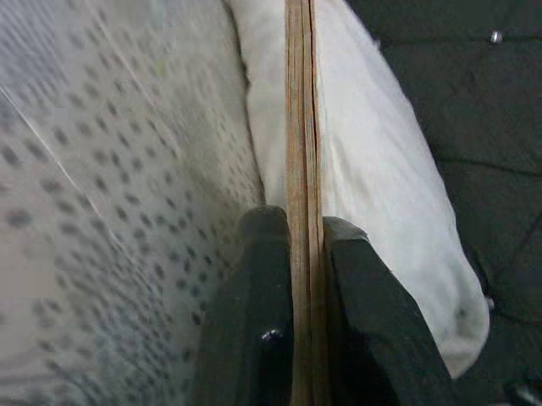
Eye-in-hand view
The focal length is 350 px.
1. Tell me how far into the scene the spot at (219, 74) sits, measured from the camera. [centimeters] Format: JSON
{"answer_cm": 35.8}
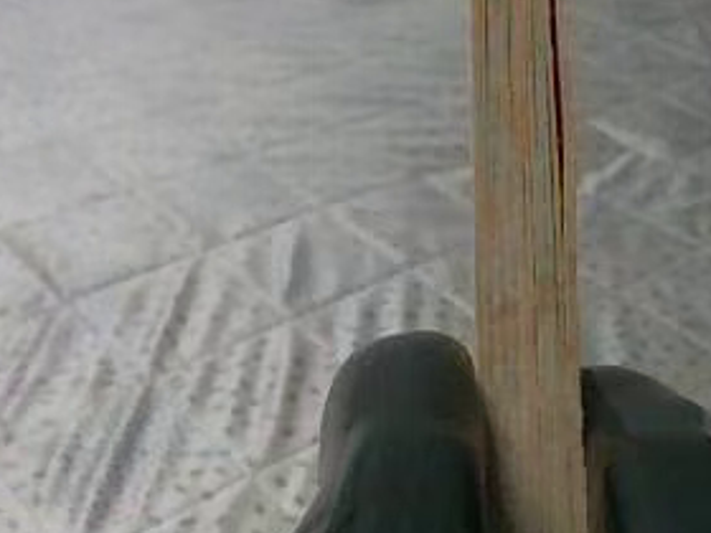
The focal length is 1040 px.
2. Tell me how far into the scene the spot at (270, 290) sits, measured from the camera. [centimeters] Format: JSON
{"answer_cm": 68.0}
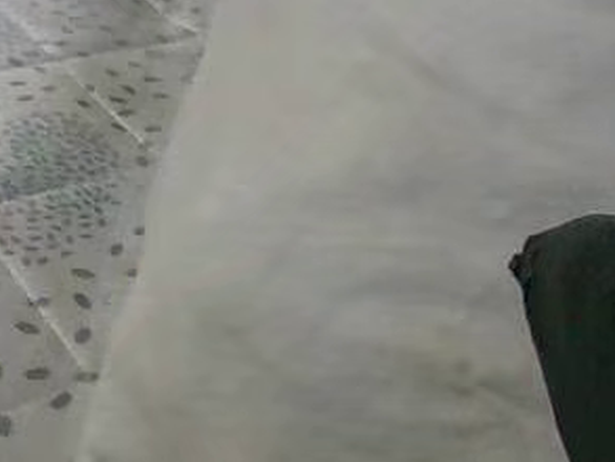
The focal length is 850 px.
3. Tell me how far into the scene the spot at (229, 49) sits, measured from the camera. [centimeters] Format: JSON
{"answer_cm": 26.0}
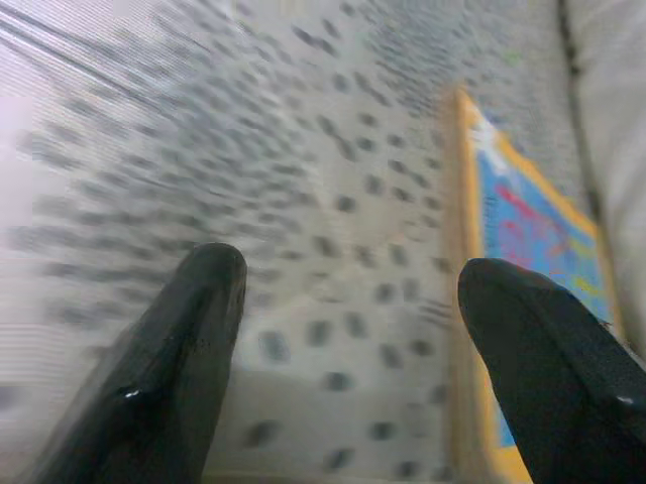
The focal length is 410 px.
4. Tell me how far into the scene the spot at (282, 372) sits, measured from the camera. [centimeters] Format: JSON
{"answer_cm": 10.0}
